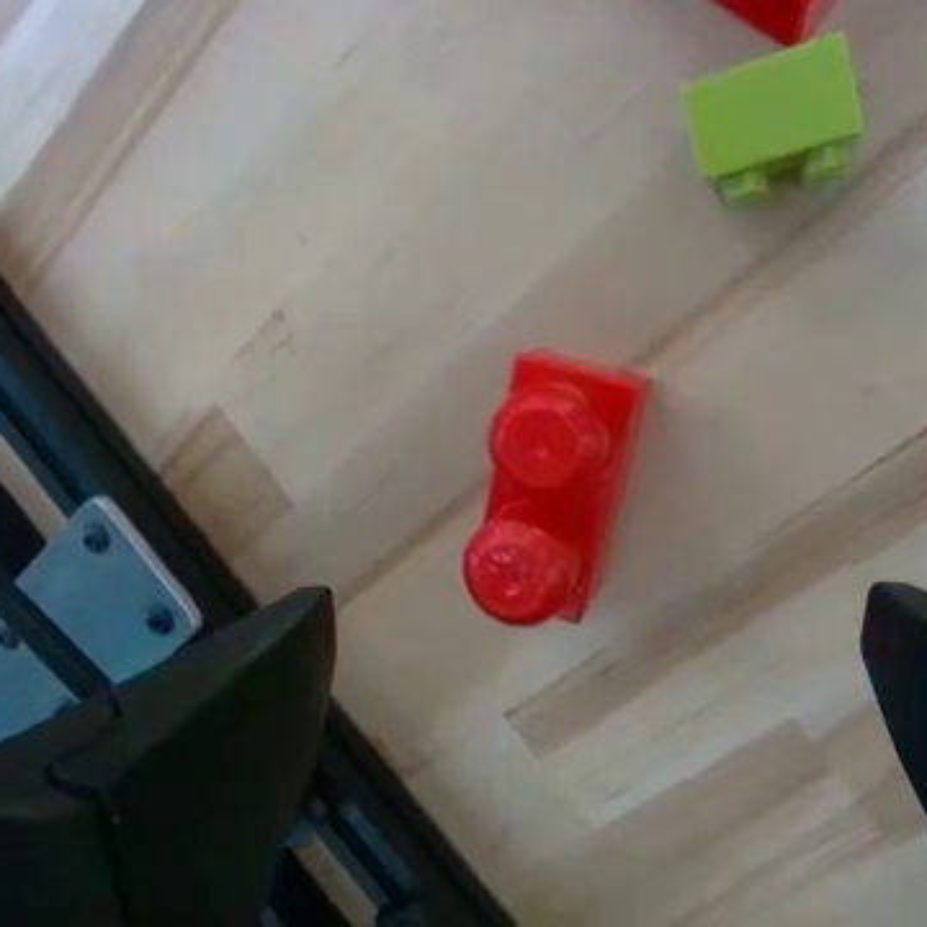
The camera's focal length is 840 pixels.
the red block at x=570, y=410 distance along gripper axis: 7.8 centimeters
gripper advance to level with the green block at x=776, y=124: 7.8 centimeters
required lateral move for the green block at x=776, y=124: right
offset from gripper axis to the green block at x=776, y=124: right by 3.8 centimeters; up by 6.3 centimeters
